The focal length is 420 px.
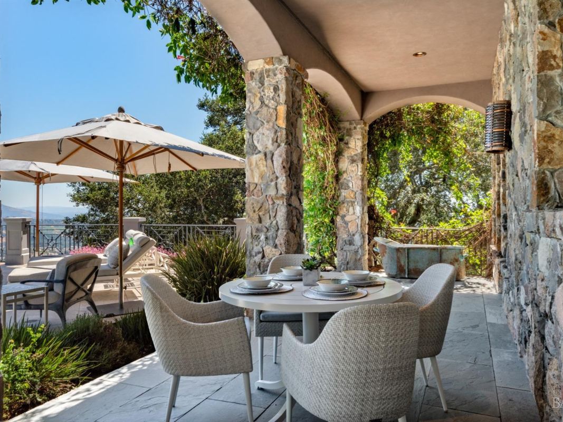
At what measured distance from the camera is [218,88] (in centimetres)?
497

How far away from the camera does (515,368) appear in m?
2.75

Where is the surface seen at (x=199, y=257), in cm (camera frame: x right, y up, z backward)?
(-84, -47, -430)

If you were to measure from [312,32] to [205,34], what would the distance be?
3.82ft

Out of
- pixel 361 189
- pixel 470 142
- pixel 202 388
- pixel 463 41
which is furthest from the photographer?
pixel 470 142

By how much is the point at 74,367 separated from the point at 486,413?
2.46m

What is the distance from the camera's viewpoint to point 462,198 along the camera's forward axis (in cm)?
1079

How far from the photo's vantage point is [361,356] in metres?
1.48

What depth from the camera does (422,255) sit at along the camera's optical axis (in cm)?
624

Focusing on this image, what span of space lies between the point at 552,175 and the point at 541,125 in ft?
0.82

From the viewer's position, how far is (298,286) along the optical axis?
2.36 m

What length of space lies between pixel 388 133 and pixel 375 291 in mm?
5740

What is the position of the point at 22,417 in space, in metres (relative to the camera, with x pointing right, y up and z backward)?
(-1.33, -1.06, -2.18)

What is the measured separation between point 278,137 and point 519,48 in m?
2.04

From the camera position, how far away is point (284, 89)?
12.8 ft

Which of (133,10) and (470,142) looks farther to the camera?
(470,142)

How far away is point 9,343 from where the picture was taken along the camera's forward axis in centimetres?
255

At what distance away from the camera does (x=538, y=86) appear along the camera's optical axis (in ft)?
6.62

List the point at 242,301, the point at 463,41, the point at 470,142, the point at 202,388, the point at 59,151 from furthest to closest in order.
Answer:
1. the point at 470,142
2. the point at 463,41
3. the point at 59,151
4. the point at 202,388
5. the point at 242,301

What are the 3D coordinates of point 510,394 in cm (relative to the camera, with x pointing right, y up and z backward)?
(132, -106, -237)

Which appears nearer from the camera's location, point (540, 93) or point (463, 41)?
point (540, 93)

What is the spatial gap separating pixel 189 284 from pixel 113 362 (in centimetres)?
125

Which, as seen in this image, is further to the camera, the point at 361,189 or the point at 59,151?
the point at 361,189
